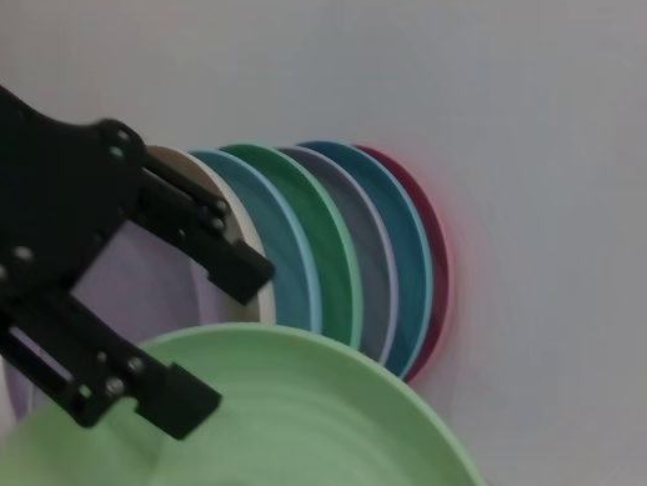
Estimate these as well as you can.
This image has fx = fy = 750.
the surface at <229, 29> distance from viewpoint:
63.1 cm
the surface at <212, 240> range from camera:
29.5 cm
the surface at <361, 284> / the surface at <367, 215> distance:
5.1 cm
